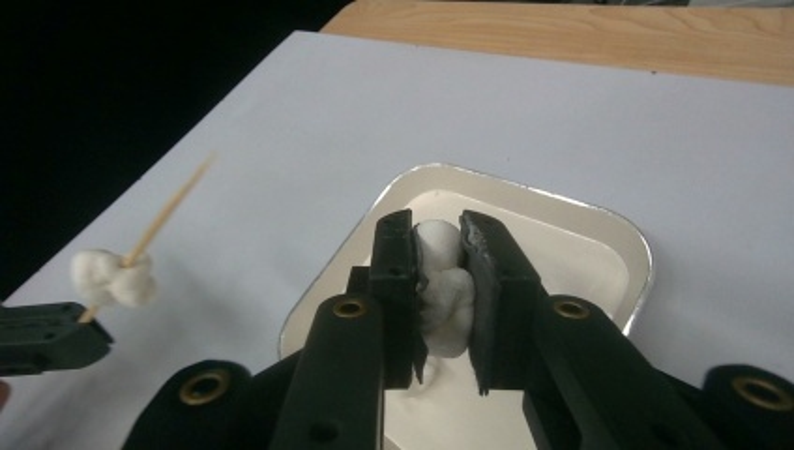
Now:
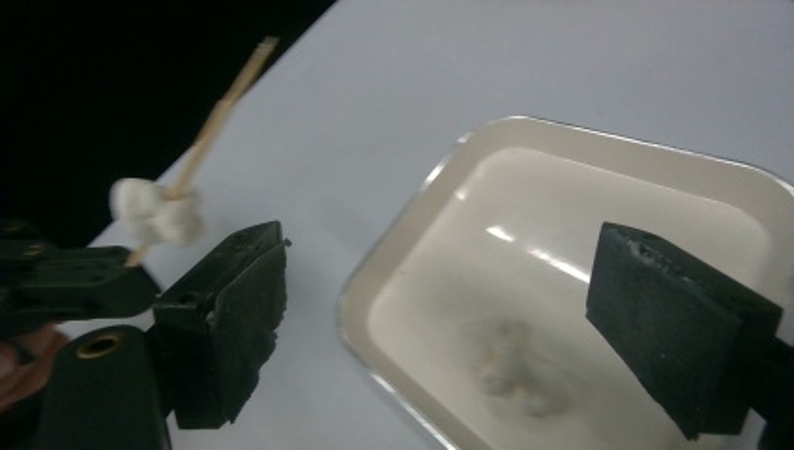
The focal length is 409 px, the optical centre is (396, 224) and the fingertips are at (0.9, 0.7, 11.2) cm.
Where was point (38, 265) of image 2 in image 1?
out of view
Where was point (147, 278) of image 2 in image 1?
[100, 332]
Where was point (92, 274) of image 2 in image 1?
[44, 331]
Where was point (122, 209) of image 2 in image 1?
[81, 278]
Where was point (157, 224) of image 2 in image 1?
[113, 290]
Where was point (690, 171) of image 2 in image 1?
[565, 213]
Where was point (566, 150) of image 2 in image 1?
[475, 193]
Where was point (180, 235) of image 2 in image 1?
[134, 298]
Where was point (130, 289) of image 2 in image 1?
[82, 344]
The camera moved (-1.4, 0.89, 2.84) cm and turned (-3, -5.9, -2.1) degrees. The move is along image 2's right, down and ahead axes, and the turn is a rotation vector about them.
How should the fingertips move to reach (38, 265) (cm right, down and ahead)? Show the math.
Match in image 1: out of view, so can't triangulate
Depth ~ 15.3 cm
Right of the camera ~ -13.6 cm
Down from the camera ~ 1.5 cm
From the fingertips = (right, down, depth) - fingertips = (-13.6, 1.5, 15.3) - (0.9, 0.7, 11.2) = (-14.5, 0.8, 4.1) cm
Is that point where the fingertips would close? no
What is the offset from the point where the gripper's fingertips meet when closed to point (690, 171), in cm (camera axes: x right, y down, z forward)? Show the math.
Match in image 1: (565, 213)
Lens distortion: small
Corrected for the turn = (565, 213) rotated by (3, 5.9, 2.1) degrees = (618, 198)
Parallax in x = 618 - 690 = -72 px
Pixels from centre = 618 - 396 = 222 px
Depth = (focal length * move right - pixels from centre * move ahead) / parallax = (409 * (-1.4) - 222 * 2.84) / (-72) = (-572.6 - 630.48) / (-72) = -1203.08 / (-72) = 16.7 cm
Right of the camera = (x - centre x) * depth / focal length = (690 - 396) * 16.7 / 409 = 12.0 cm
Down from the camera = (y - centre y) * depth / focal length = (171 - 224) * 16.7 / 409 = -2.2 cm
From the fingertips = (right, down, depth) - fingertips = (12.0, -2.2, 16.7) - (0.9, 0.7, 11.2) = (11.1, -2.9, 5.5) cm
Is that point where the fingertips would close? no
